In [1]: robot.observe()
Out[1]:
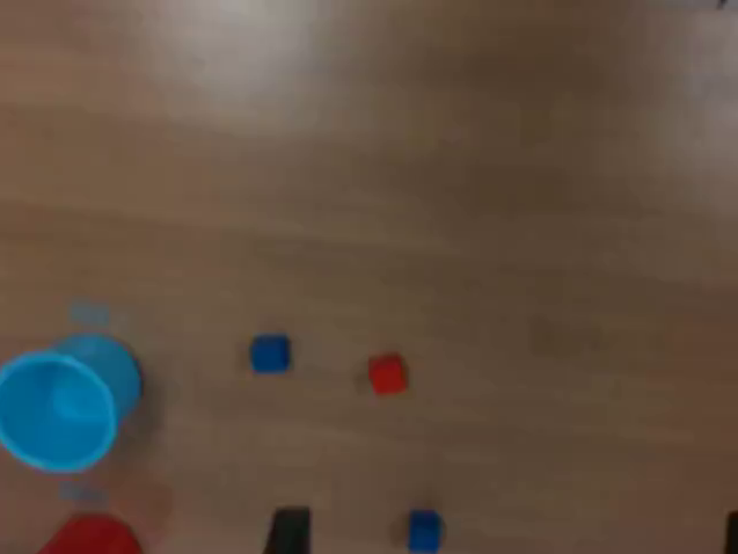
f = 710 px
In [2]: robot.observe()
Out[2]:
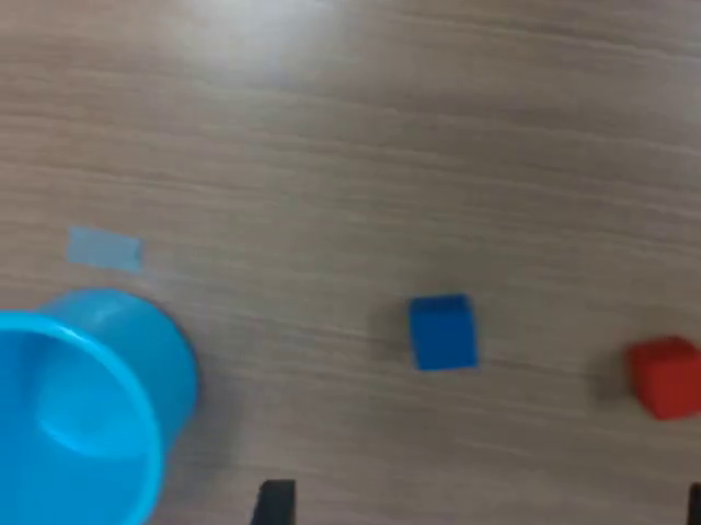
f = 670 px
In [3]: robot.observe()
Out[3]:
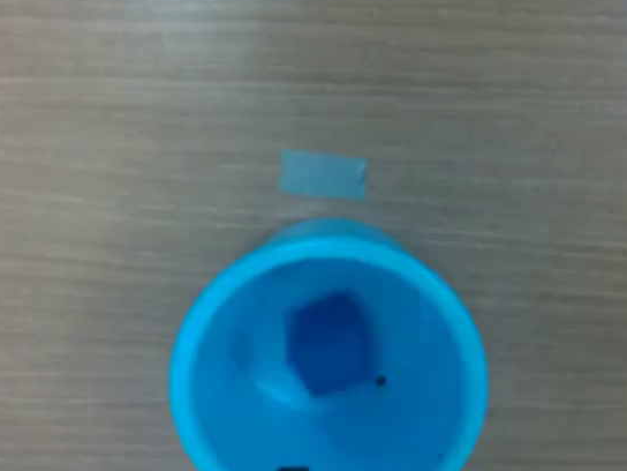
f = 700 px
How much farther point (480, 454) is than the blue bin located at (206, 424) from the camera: 2.8 in.
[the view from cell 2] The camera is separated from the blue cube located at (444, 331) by 10.9 in.
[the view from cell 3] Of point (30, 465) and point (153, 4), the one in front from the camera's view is point (153, 4).
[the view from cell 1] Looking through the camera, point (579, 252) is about 22.1 in away.
